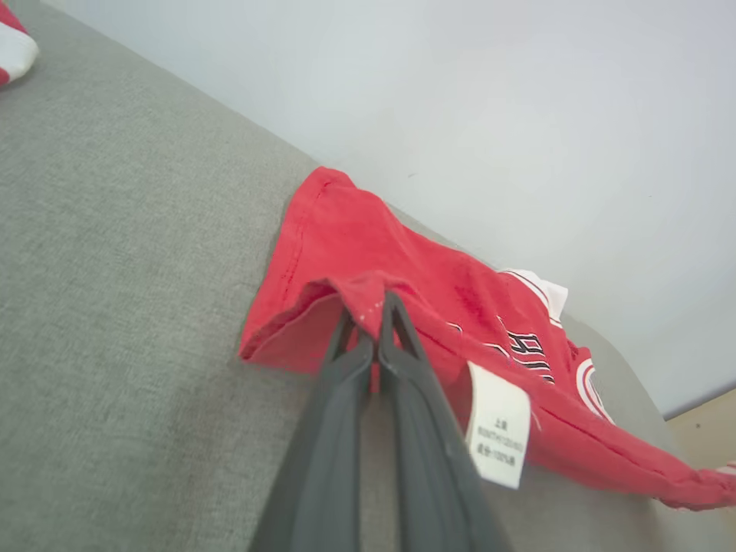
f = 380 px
Tell me: pixel (283, 427) or the white label at pixel (499, 432), which is nearer the camera? Answer in a sentence.
For pixel (283, 427) versus the white label at pixel (499, 432), closer to the camera is the white label at pixel (499, 432).
Find the difference in distance from the camera, pixel (156, 107) versus pixel (193, 253). (in mm) Answer in a sentence.
Relative to pixel (193, 253), pixel (156, 107) is further back by 82 mm.
Which is nearer to us in this shot, pixel (47, 308) or pixel (422, 261)? Answer in a sentence.
Of pixel (47, 308) and pixel (422, 261), nearest the camera position is pixel (47, 308).
Tell me how far into the scene the red jersey at pixel (405, 254) sits, measured from the camera. (in mm) Answer in a sentence.
Seen from the camera, the red jersey at pixel (405, 254) lies at a depth of 340 mm.
is pixel (500, 308) closer than 250 mm to the camera
No.
Can you tell how far pixel (451, 193) is from the camera (mm)? Answer in a sentence.
In camera coordinates, pixel (451, 193) has a depth of 663 mm.
Say how far the white label at pixel (499, 432) is from pixel (193, 253). (in mm) Answer in a sentence.
The segment joining the white label at pixel (499, 432) and pixel (193, 253) has a length of 187 mm.
